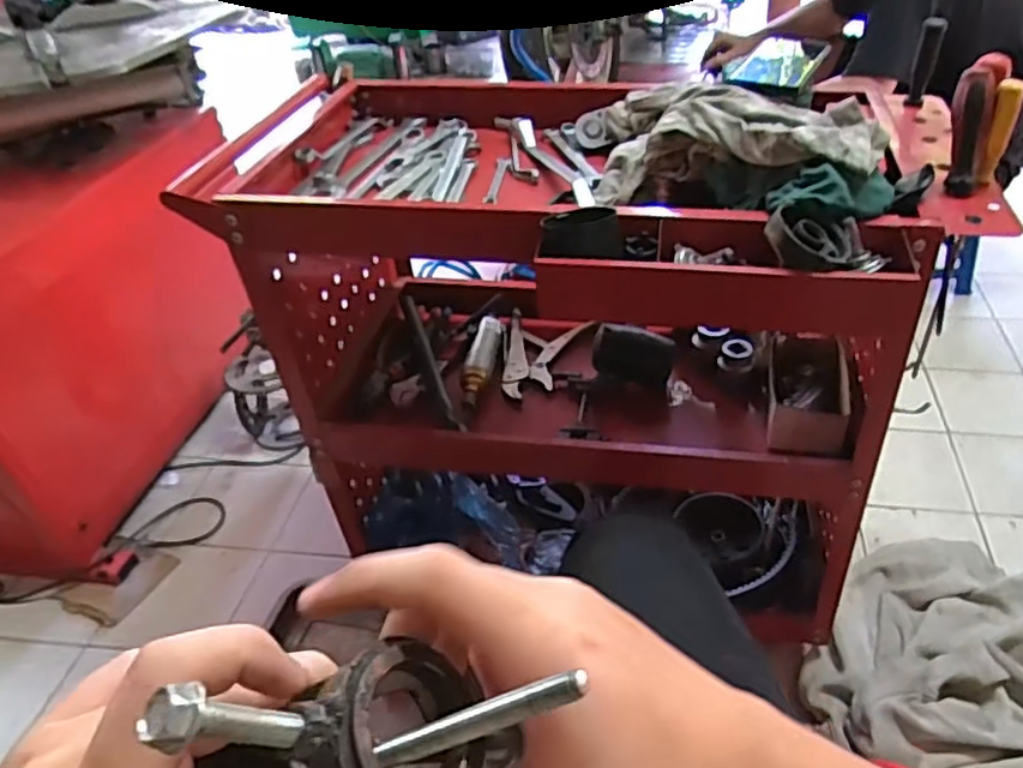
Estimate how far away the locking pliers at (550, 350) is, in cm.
104.1
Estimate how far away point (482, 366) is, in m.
1.004
